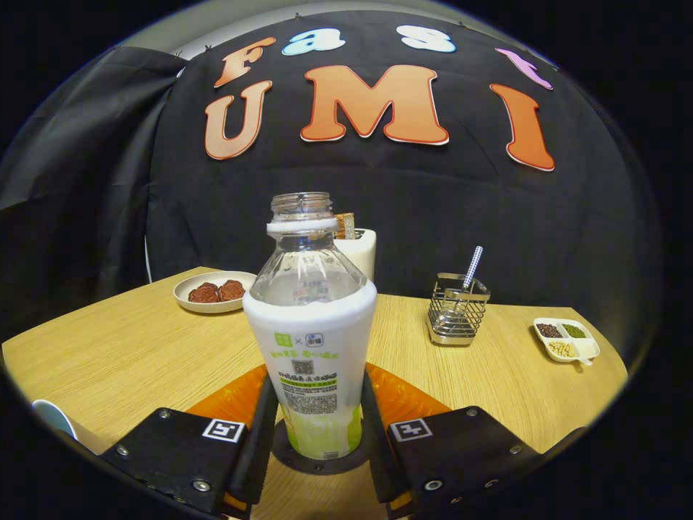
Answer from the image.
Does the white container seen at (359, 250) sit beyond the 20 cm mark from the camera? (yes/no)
yes
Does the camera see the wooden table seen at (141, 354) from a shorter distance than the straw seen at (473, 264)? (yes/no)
yes
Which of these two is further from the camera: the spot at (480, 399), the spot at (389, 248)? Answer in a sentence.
Comparing the spot at (389, 248) and the spot at (480, 399), the more distant object is the spot at (389, 248).
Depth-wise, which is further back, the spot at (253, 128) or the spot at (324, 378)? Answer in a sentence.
Between the spot at (253, 128) and the spot at (324, 378), the greater distance from the camera belongs to the spot at (253, 128).
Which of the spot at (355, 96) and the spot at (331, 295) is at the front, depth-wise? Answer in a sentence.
Of the spot at (355, 96) and the spot at (331, 295), the one in front from the camera's view is the spot at (331, 295).
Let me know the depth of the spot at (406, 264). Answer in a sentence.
From where the picture was taken, the spot at (406, 264) is about 49.0 cm away.
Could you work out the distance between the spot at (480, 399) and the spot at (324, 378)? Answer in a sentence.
Between the spot at (480, 399) and the spot at (324, 378), the distance is 20.8 cm.
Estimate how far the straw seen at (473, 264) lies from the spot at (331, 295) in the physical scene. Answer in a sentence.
As the crow flies, the spot at (331, 295) to the straw seen at (473, 264) is 34.1 cm.
